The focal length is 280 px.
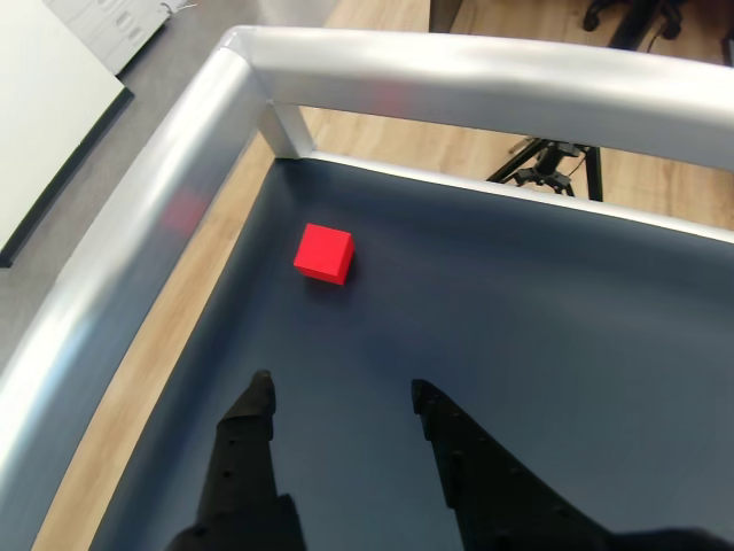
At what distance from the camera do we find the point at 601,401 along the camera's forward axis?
0.191 meters

